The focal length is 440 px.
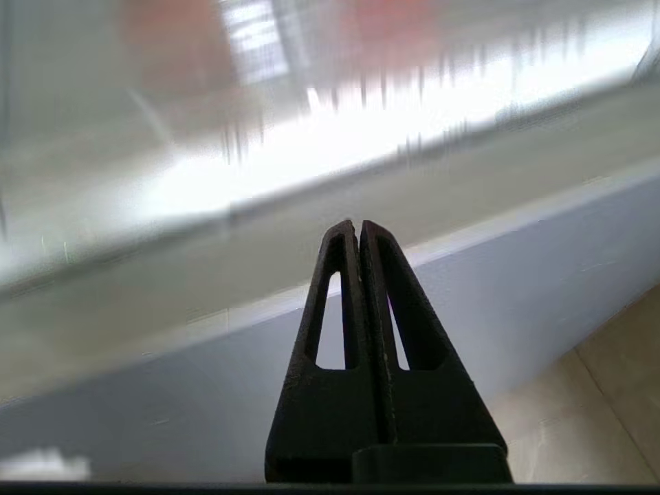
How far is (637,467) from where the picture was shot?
2.816 feet

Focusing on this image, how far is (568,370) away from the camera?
37.48 inches

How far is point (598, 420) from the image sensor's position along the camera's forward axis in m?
0.903

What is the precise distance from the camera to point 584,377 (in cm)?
94.4

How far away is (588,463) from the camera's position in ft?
2.850

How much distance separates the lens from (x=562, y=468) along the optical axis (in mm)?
870
